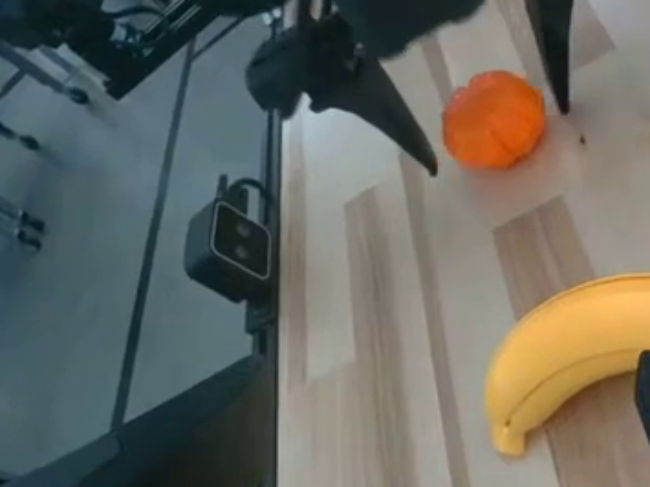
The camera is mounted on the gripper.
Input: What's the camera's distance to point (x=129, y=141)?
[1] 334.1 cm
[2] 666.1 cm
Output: 1
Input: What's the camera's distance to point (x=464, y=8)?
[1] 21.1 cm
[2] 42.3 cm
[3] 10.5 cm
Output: 1
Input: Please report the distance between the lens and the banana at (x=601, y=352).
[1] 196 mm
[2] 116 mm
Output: 1
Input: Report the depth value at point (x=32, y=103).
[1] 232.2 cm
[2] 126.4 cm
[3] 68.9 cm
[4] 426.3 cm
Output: 4
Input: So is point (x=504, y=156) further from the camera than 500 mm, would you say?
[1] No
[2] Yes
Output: 1
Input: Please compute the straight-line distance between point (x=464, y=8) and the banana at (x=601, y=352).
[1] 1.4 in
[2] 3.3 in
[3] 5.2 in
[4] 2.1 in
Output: 3
